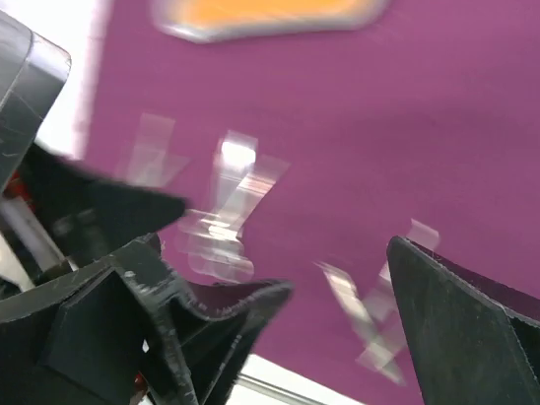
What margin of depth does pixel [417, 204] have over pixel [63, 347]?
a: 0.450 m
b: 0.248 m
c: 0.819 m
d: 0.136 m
b

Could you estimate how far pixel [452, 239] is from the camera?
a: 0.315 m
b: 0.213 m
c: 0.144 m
a

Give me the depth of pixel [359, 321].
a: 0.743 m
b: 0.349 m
b

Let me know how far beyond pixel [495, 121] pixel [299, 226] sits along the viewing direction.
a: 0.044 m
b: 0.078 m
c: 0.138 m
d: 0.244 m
b

